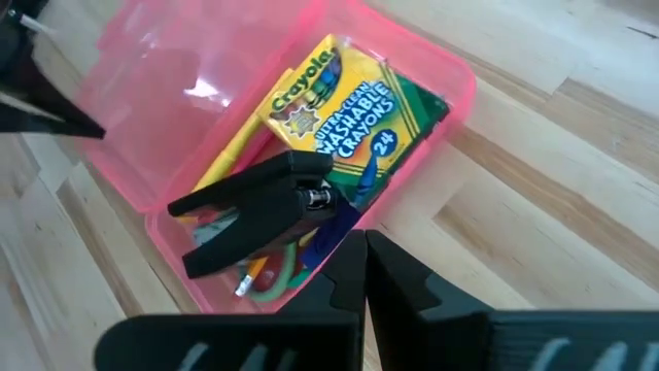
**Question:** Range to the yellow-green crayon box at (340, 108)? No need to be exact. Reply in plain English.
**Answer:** Roughly 0.19 m.

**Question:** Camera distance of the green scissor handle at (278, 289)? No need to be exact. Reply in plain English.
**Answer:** 0.21 m.

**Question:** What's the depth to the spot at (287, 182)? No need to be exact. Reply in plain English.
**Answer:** The spot at (287, 182) sits about 0.16 m away.

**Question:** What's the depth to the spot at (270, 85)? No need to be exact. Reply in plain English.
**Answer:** Depth: 0.26 m.

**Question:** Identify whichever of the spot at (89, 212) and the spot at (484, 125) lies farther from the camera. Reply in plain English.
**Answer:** The spot at (89, 212), by depth.

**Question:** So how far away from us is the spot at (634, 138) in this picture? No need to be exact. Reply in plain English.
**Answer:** Somewhere near 0.17 m.

